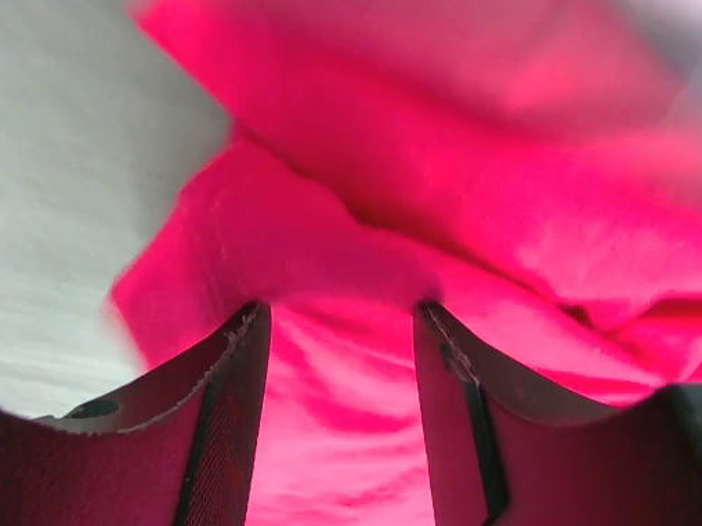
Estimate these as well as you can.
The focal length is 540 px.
Between pixel [337, 118] and pixel [94, 348], the object deeper in the scene is pixel [94, 348].
From pixel [639, 334] to pixel [94, 348] it is 17.0 centimetres.
The camera is separated from pixel [299, 17] by 12.3 centimetres.
Pixel [337, 118] and pixel [191, 216] sit about 4.4 centimetres from each other.
